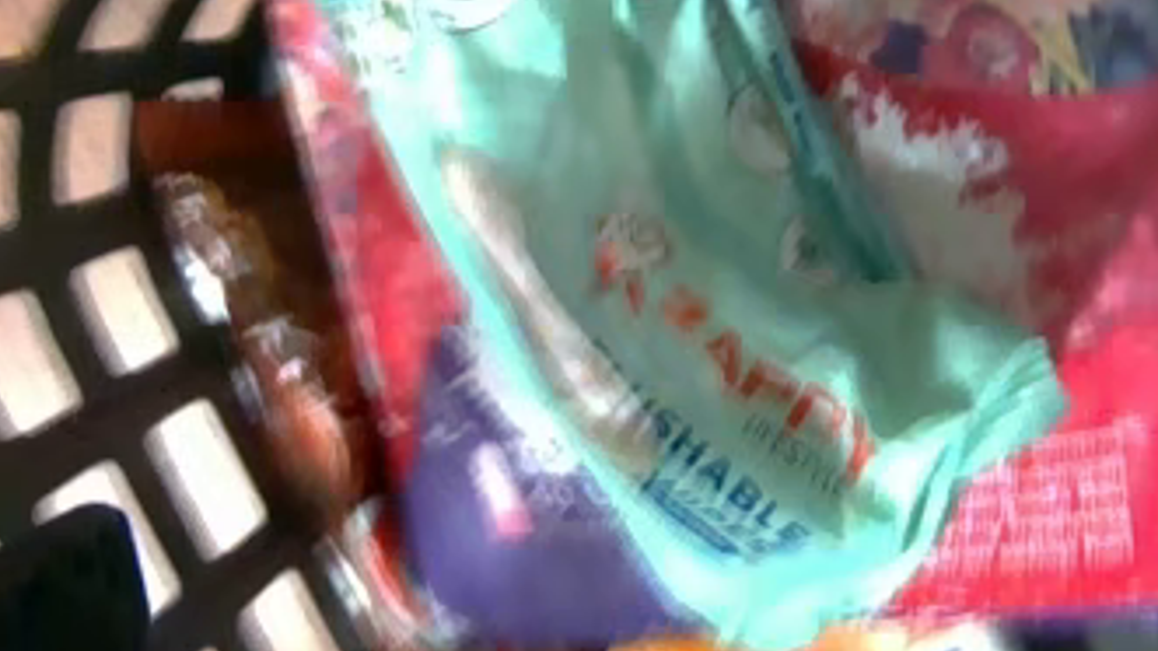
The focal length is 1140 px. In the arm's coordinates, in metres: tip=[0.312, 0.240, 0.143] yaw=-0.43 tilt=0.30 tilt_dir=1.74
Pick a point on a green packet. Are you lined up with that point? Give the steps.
Green packet: pixel (778, 393)
Going straight down, the gripper lands at: (716, 416)
Gap right in the picture ≈ 0.007 m
Gap up in the picture ≈ 0.002 m
Picture right, in the arm's axes = (cos(yaw), sin(yaw)) = (cos(-0.43), sin(-0.43)) = (0.909, -0.417)
Picture up, in the arm's axes = (-sin(yaw), cos(yaw)) = (0.417, 0.909)
Move = gap right * picture right + gap up * picture up = 0.007 * (0.909, -0.417) + 0.002 * (0.417, 0.909) = (0.007, -0.001) m
Target = tip + move = (0.312, 0.240) + (0.007, -0.001) = (0.319, 0.239) m
Length of the move = sqrt(0.007^2 + (-0.001)^2) = 0.007 m
Lined up (within 0.02 m)? 0.007 < 0.02, so yes
